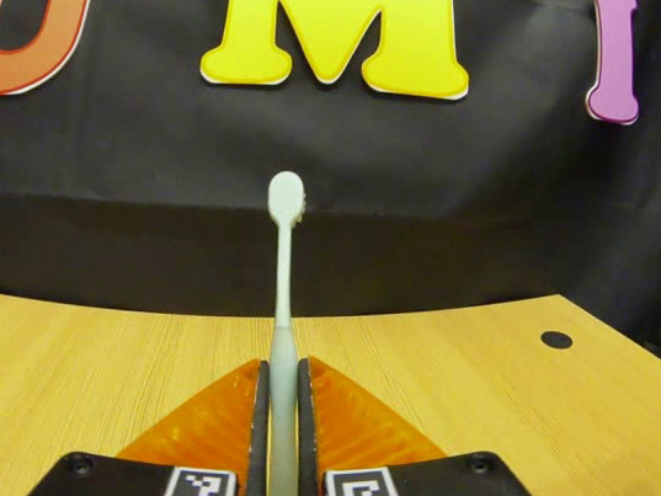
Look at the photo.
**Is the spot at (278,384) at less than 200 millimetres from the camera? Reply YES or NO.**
YES.

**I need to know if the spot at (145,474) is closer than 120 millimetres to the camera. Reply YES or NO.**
YES.

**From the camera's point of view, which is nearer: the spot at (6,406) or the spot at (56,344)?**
The spot at (6,406).

